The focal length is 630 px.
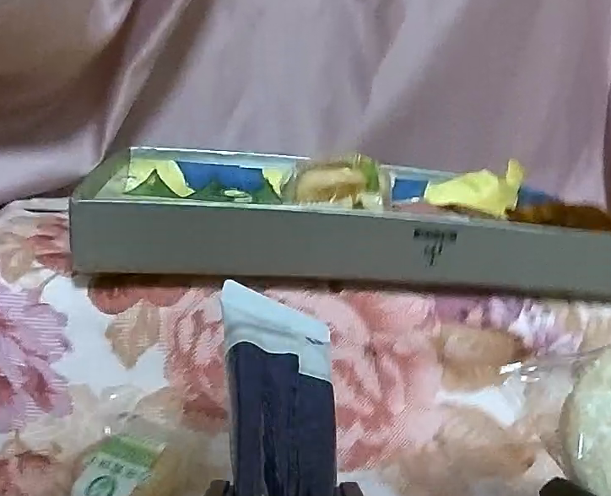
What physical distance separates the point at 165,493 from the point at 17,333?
12.4cm

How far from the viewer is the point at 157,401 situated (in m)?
0.302

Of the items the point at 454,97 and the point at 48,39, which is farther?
the point at 454,97

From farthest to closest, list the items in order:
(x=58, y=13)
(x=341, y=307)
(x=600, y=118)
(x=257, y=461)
(x=600, y=118), (x=58, y=13), (x=341, y=307), (x=257, y=461)

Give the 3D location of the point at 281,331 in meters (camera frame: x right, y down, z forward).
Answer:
(-0.008, 0.028, 0.209)

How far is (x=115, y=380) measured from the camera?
30.6 cm

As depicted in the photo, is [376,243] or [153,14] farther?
[153,14]

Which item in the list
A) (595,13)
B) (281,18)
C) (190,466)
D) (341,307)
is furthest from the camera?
(595,13)

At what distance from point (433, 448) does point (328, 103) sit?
39.8cm

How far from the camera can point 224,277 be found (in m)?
0.325

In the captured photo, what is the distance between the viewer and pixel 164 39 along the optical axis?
489 mm

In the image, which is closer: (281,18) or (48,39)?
(48,39)

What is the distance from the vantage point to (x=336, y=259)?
32.0 centimetres

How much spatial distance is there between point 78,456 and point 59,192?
0.271m

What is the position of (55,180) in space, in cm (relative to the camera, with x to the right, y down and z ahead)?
(-19.5, -5.8, 46.8)

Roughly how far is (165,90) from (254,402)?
0.472 metres

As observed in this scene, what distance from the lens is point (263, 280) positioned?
32.9cm

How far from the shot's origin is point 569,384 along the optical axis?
35.5 cm

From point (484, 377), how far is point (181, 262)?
0.180m

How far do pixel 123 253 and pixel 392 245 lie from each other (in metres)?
0.134

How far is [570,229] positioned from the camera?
37.3 centimetres

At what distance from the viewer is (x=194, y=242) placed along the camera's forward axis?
306 mm

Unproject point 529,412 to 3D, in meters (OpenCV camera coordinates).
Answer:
(0.131, 0.093, 0.342)
